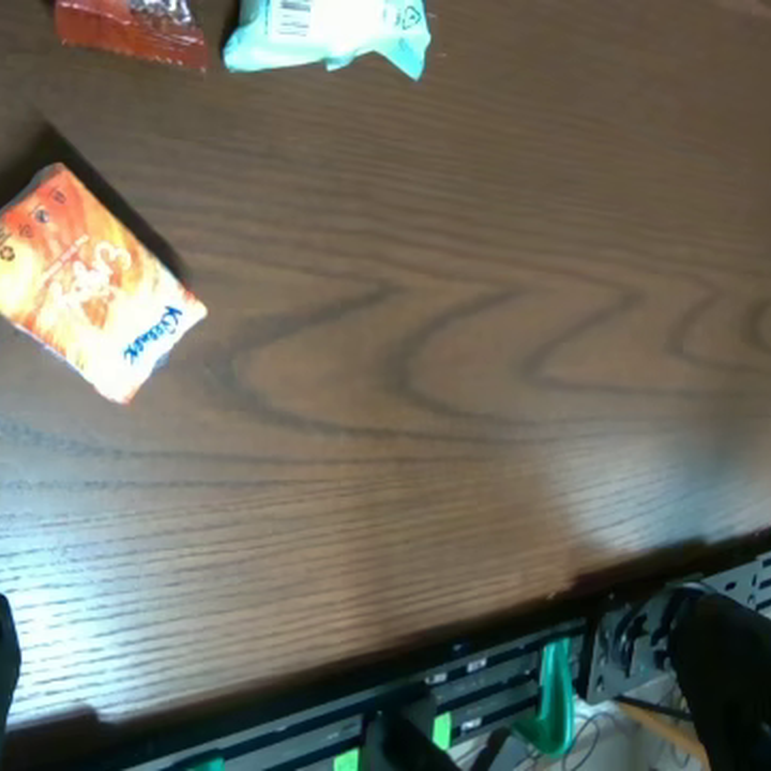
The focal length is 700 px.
What side-to-side motion aligns the claw with the orange box near column 56, row 266? Tell me briefly.
Roughly 9.7 cm left.

I need the approach-axis distance from the fingertips to the orange box near column 56, row 266. Tell me briefly.
About 15.6 cm.

